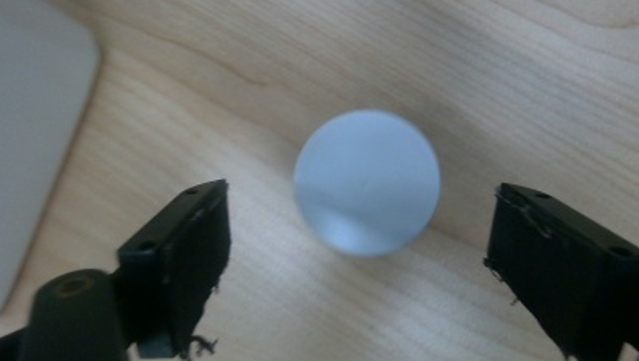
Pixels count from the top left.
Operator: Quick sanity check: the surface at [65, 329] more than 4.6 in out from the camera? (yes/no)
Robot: no
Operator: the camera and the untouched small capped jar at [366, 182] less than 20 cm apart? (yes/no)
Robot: yes
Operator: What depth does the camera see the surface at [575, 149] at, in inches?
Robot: roughly 5.5 in
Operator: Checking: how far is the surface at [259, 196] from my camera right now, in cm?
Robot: roughly 15.5 cm
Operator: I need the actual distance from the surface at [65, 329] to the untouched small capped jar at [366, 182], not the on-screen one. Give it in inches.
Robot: roughly 2.8 in
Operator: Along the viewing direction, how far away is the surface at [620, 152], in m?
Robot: roughly 0.139 m
